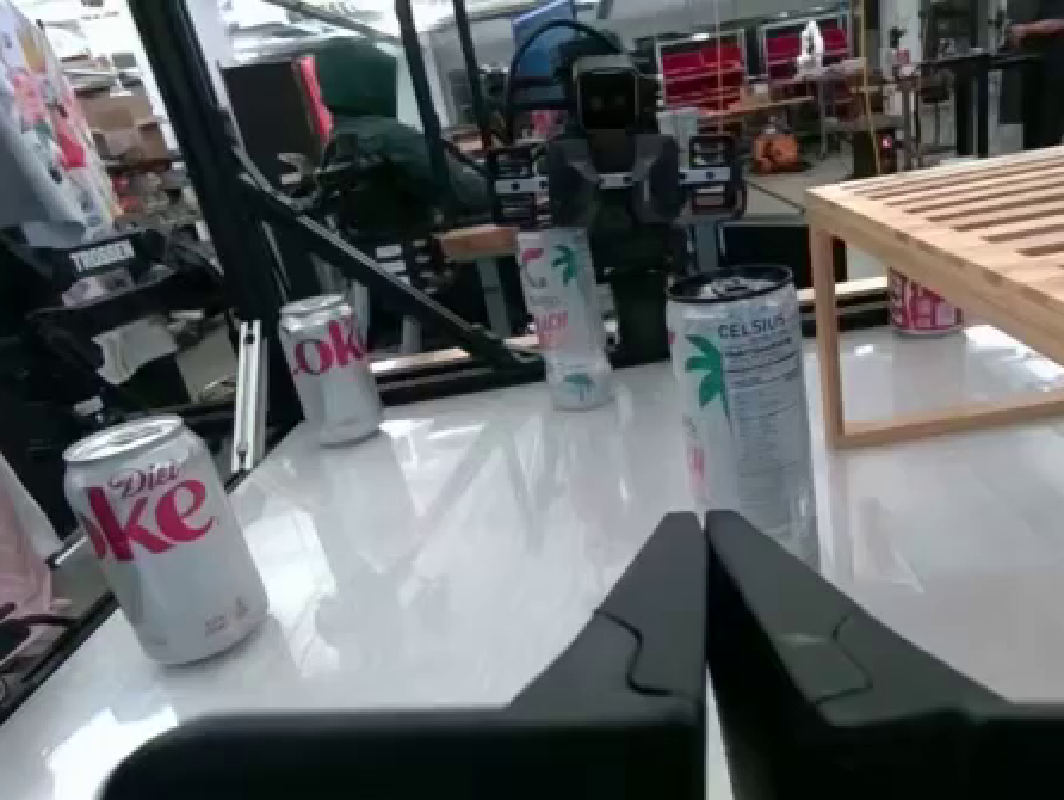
**A rangefinder aimed at the silver can at column 733, row 306 accidentally measured the red can at column 924, row 314 instead. Is the resulting reading for the silver can at column 733, row 306 too low or too high?**
Too high

**Sliding the red can at column 924, row 314 toward the silver can at column 733, row 306? Push it left or right, as the camera sees it?**
Left

**Were the wrist camera rolled upside down about its lens axis, would the red can at column 924, row 314 show up to the right or left of the silver can at column 733, row 306?**
Left

**If the slim can at column 554, row 249 were put where the silver can at column 733, row 306 is and the silver can at column 733, row 306 where the slim can at column 554, row 249 is, would the silver can at column 733, row 306 be moving toward the camera?**
No

